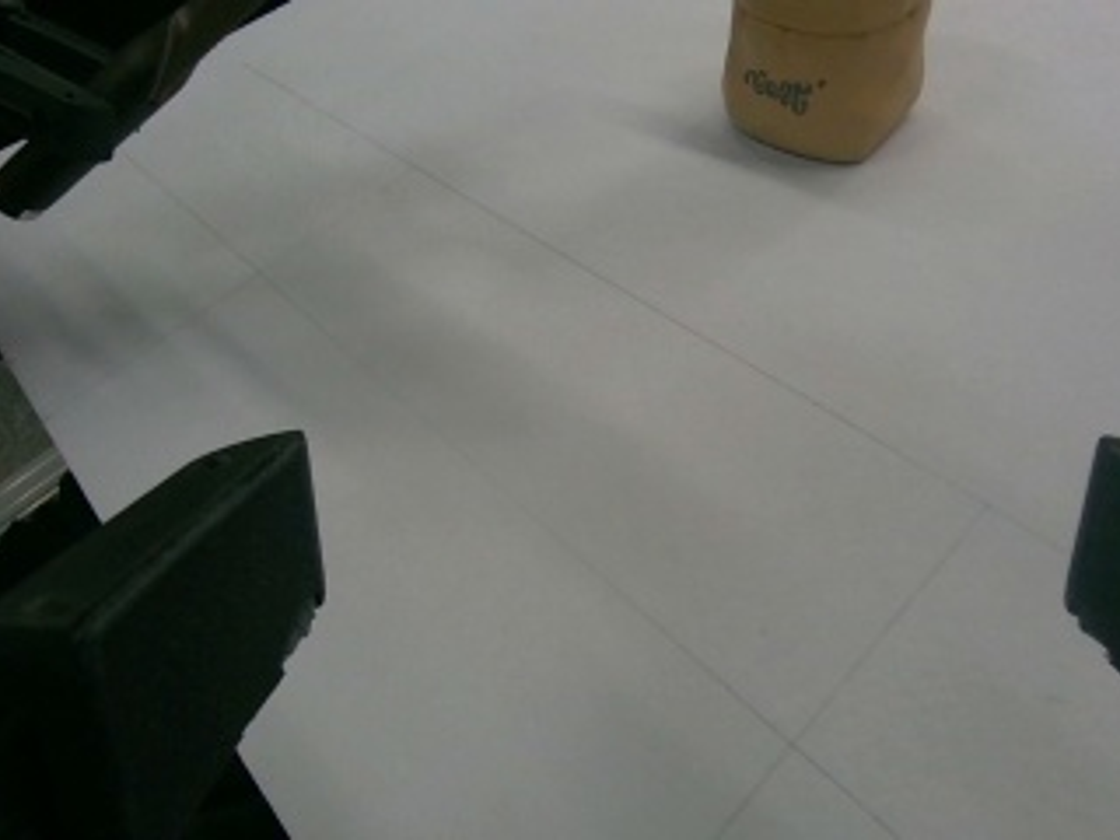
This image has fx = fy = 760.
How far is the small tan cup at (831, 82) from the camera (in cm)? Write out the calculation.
Actual size: about 8.2 cm
Endpoints: (722, 82), (922, 82)
Apparent size = 922 - 722 = 200 px
Distance = focal length * actual size / apparent size = 760 * 8.2 / 200 = 31.2 cm
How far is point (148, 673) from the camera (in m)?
0.060
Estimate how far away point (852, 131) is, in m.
0.309
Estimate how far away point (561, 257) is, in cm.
32.3
